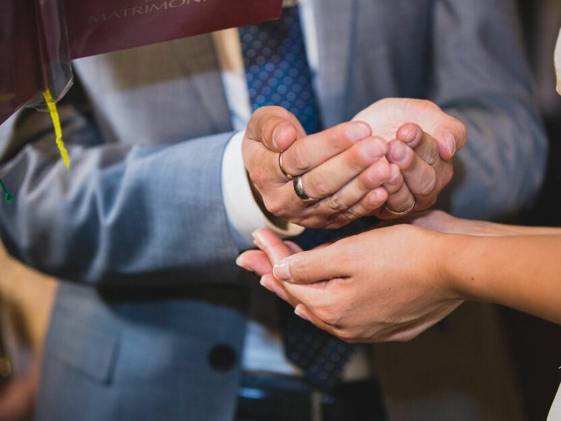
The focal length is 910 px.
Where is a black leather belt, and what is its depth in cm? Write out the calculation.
Location: (309, 403)
Edges: (238, 398), (383, 409)
Apparent size = sqrt((383 - 238)^2 + (409 - 398)^2) = 145 px
Real size: about 13.6 cm
Distance from the camera = focal length * real size / apparent size = 910 * 13.6 / 145 = 85.4 cm
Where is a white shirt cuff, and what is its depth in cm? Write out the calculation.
Location: (245, 198)
Edges: (225, 148), (253, 246)
Apparent size = sqrt((253 - 225)^2 + (246 - 148)^2) = 102 px
Real size: about 7.7 cm
Distance from the camera = focal length * real size / apparent size = 910 * 7.7 / 102 = 68.7 cm
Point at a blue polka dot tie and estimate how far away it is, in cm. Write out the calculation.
Location: (295, 96)
Edges: (274, 21), (320, 386)
Apparent size = sqrt((320 - 274)^2 + (386 - 21)^2) = 368 px
Real size: about 31.2 cm
Distance from the camera = focal length * real size / apparent size = 910 * 31.2 / 368 = 77.2 cm
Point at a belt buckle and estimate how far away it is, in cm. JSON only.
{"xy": [317, 413], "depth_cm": 84.5}
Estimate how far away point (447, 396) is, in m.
0.843
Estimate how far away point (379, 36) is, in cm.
78.5
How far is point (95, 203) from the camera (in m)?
0.736
